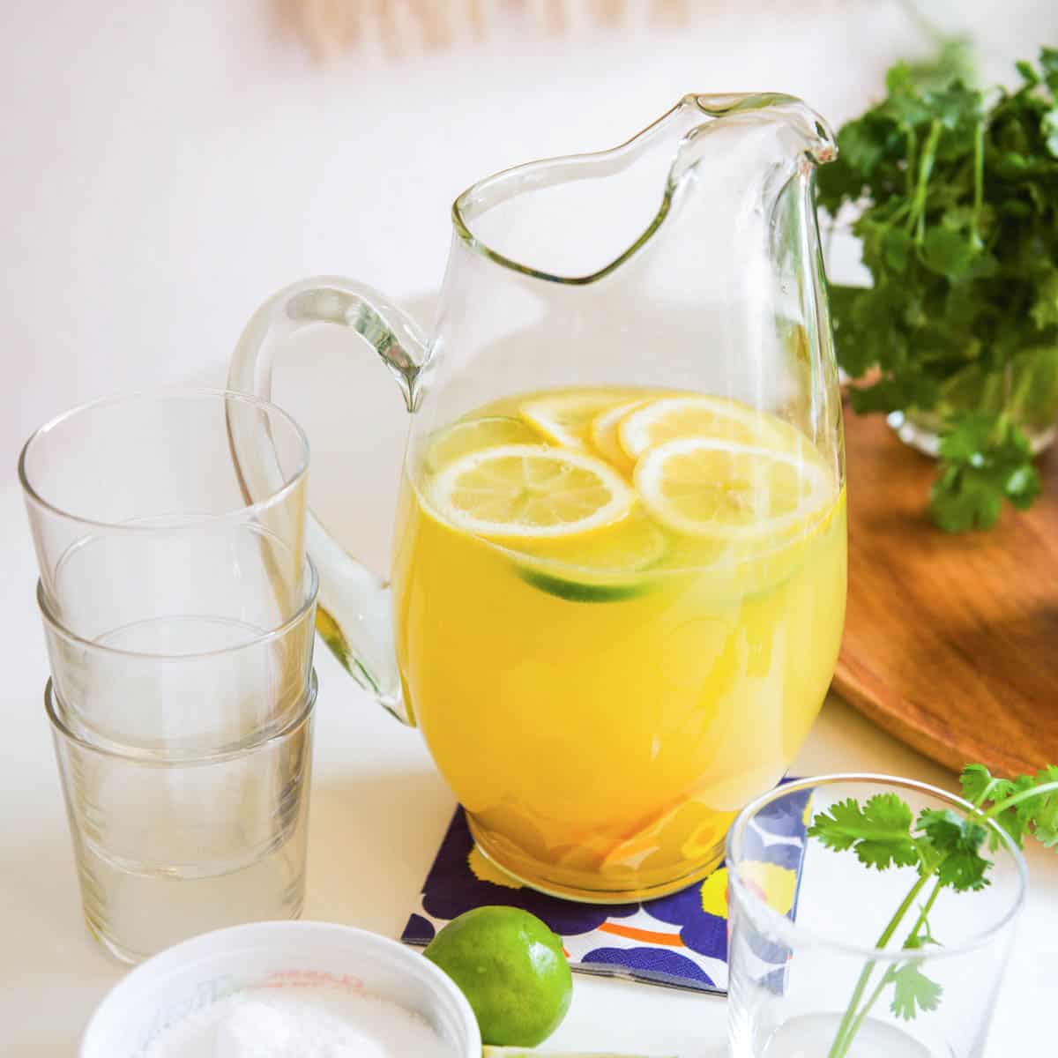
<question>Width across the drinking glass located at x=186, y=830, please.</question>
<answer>0.071 metres</answer>
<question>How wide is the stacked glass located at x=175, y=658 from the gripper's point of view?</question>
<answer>0.077 metres</answer>
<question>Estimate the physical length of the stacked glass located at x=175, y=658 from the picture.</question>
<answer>0.161 metres</answer>
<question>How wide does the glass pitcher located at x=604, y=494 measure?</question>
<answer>0.179 metres</answer>
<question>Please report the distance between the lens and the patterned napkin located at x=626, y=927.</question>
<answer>0.726 metres</answer>
